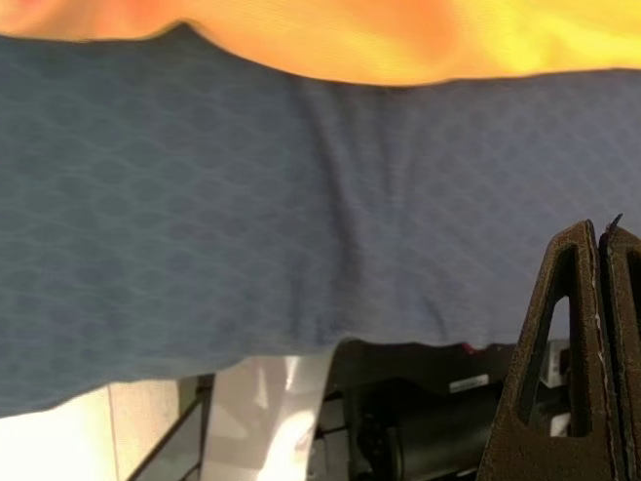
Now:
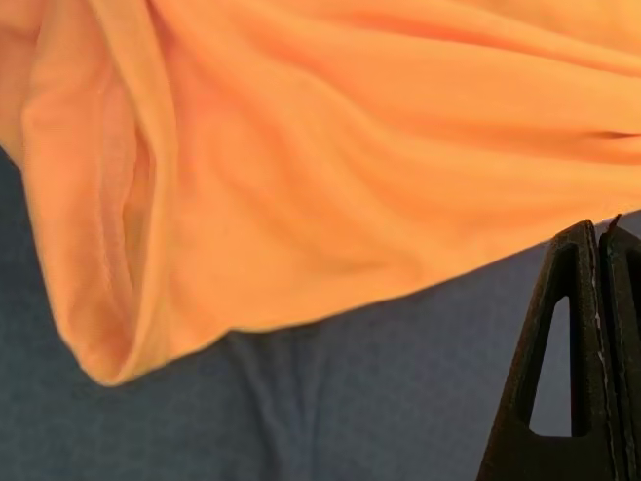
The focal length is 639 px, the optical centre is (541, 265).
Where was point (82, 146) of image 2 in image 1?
out of view
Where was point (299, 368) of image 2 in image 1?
[387, 133]
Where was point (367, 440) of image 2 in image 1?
[460, 247]
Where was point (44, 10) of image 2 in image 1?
out of view
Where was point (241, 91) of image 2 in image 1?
out of view
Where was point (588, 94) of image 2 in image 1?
out of view
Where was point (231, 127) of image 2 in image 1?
out of view
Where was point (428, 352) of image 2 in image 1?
[540, 137]
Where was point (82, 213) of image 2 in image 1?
out of view
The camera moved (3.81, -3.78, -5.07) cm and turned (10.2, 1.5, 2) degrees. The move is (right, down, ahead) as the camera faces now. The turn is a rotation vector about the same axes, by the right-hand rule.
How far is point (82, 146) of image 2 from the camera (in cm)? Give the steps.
In image 1: out of view, so can't triangulate
Depth ~ 15.5 cm
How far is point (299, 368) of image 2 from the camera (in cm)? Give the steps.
In image 1: (387, 133)
Lens distortion: small
Without the rotation = (387, 133) rotated by (-10.2, -1.5, -2) degrees = (370, 254)
Shift in y = 254 - 368 = -114 px
Pixels from centre = 254 - 265 = -11 px
Depth = (focal length * move down - pixels from centre * move ahead) / shift = (639 * (-3.78) - (-11) * (-5.07)) / (-114) = (-2415.42 - 55.77) / (-114) = -2471.19 / (-114) = 21.7 cm
